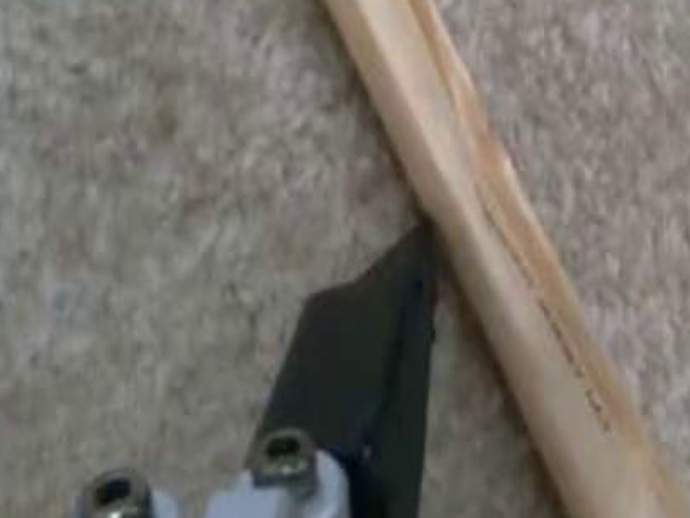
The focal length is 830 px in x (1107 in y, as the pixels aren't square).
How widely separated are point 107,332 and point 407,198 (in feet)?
0.18

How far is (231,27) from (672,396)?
0.10m

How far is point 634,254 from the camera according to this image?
16.1cm

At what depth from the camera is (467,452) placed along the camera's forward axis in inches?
5.34

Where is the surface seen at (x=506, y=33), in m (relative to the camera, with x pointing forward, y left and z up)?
(0.167, -0.033, 0.035)

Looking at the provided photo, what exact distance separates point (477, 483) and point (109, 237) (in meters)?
0.06

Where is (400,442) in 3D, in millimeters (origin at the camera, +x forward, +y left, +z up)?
(97, -7, -16)

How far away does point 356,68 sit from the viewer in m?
0.15

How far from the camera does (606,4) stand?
181mm

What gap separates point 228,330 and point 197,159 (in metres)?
0.02

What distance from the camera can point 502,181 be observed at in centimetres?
14.5

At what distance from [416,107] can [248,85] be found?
2.8 cm

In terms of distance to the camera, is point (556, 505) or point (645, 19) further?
point (645, 19)

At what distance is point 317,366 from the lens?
98 mm

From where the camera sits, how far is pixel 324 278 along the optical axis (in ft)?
0.45

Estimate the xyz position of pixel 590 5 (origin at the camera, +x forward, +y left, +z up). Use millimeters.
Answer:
(179, -55, 43)

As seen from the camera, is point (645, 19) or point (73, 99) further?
point (645, 19)

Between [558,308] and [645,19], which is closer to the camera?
[558,308]

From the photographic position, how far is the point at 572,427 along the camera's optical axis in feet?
0.44

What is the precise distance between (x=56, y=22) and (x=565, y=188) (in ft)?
0.30

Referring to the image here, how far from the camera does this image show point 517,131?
6.30 inches
